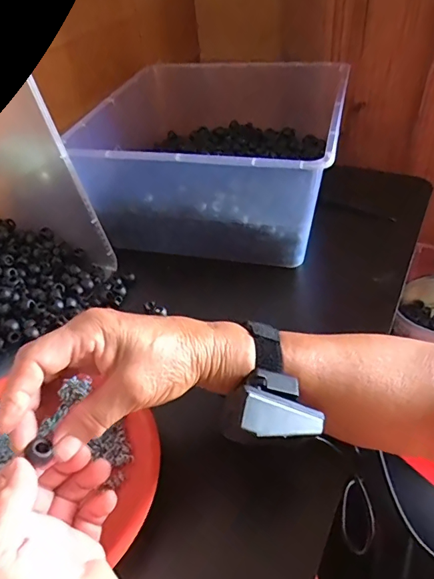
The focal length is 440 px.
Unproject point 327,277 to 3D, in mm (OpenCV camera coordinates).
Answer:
(130, -15, 523)

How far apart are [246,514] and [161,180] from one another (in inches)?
13.34

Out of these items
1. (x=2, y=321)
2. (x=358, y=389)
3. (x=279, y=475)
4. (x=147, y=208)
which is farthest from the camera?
(x=147, y=208)

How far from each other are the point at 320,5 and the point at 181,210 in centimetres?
35.8

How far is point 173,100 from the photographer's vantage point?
0.678 m

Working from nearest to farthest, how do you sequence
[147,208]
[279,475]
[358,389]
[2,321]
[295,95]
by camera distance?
[358,389], [279,475], [2,321], [147,208], [295,95]

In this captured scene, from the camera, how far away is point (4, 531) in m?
0.216

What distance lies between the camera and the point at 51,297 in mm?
472

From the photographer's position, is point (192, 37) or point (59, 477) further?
point (192, 37)

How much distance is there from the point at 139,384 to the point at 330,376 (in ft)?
0.447

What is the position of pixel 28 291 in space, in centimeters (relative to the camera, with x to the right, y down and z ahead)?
(-20.6, 0.2, 48.6)

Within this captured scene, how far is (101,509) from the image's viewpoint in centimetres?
28.0

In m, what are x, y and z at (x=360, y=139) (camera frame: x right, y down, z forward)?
(0.235, -0.246, 0.728)

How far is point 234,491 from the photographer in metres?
0.375

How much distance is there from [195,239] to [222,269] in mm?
52

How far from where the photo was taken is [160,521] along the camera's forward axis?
1.217ft

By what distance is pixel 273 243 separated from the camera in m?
0.501

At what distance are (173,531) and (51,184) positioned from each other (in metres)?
0.409

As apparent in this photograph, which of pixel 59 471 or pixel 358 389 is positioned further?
pixel 358 389

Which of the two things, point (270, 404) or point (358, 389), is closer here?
point (270, 404)

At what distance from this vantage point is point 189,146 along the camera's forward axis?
0.621m

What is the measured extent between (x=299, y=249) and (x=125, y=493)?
30.5 centimetres

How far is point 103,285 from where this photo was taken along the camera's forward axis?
1.647 feet
